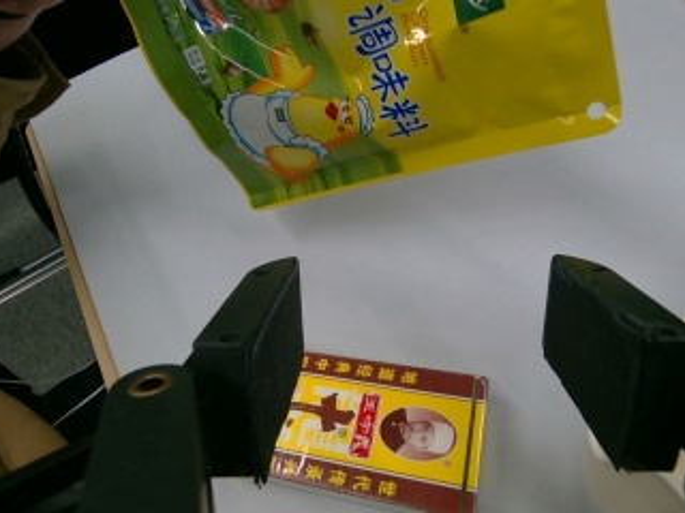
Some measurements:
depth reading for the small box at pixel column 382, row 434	0.200 meters
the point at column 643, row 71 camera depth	0.323 meters
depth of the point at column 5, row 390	0.405 meters
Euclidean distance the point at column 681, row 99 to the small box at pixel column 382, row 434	0.302 meters
